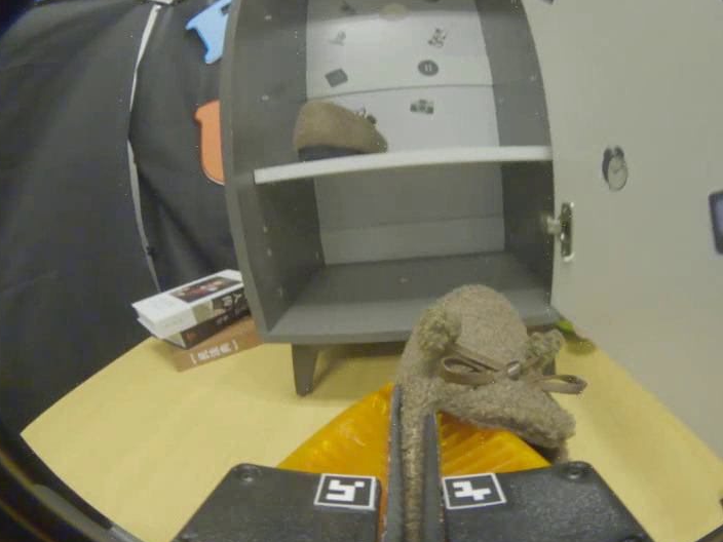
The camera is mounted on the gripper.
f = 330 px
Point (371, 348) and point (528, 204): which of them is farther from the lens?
point (371, 348)
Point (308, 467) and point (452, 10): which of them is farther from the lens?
point (452, 10)
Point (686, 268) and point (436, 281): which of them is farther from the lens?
point (436, 281)
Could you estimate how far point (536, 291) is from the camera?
approx. 0.392 m
